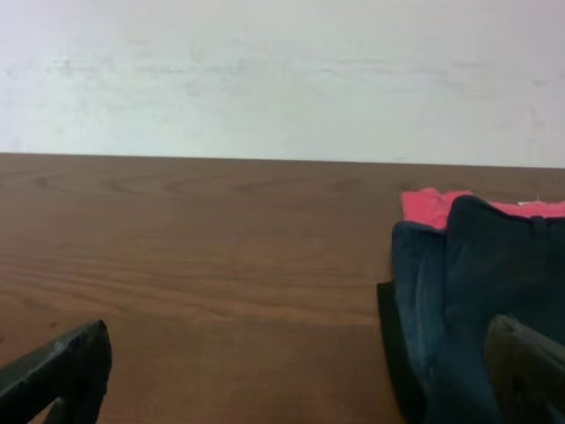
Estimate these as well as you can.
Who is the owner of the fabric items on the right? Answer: The photo does not show who owns the fabric items, so this cannot be determined.
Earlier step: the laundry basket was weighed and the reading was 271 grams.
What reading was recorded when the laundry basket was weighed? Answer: The recorded reading was 271 grams.
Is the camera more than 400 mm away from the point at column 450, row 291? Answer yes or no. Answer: No
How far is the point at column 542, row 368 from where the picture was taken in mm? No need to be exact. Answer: 71
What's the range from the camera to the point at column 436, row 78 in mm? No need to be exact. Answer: 518
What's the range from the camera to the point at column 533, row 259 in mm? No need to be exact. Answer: 335
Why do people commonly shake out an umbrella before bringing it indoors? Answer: People commonly do so to remove rainwater and keep the floor from getting wet.
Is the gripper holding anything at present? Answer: The gripper does not appear to be holding anything, as its two fingers are wide apart with nothing gripped between them.
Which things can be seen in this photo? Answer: The photo shows a brown wood-grain surface, a pile of dark blue, black and pinkish-red fabric, a pale surface beyond, and two dark gripper fingers.
